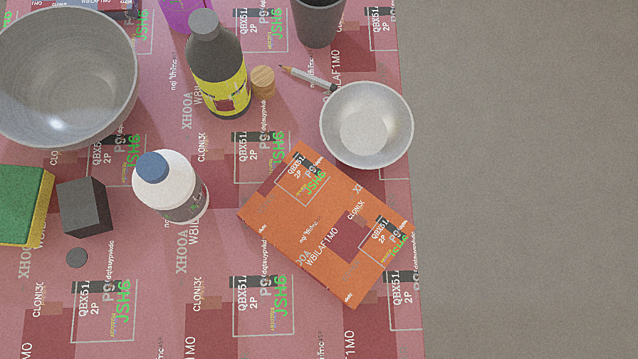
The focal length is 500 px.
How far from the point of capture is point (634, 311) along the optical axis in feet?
4.70

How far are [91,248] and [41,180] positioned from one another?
0.10 metres

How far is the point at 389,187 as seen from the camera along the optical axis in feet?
2.11

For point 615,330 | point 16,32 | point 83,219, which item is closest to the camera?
point 83,219

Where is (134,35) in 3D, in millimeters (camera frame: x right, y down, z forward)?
(-255, -199, 692)

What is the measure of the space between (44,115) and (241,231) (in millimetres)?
298

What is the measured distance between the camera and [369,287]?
0.59 meters

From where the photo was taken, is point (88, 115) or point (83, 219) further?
point (88, 115)

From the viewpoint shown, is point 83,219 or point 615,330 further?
point 615,330

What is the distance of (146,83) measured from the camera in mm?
672

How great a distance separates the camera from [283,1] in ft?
2.34

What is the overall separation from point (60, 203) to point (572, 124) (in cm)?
150.7

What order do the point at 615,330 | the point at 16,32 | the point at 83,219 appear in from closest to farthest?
the point at 83,219 < the point at 16,32 < the point at 615,330

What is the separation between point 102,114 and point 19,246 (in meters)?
0.19

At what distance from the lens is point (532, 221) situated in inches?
58.86

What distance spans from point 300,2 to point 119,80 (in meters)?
0.26

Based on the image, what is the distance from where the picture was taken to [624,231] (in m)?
1.50

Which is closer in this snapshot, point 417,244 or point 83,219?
point 83,219

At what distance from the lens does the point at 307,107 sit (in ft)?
2.20

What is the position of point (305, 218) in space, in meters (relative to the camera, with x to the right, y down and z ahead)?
(-0.017, 0.047, 0.608)

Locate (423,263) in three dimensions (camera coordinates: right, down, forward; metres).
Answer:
(0.302, 0.244, 1.449)

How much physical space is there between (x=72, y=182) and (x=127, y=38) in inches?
7.26

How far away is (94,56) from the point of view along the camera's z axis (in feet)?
2.18
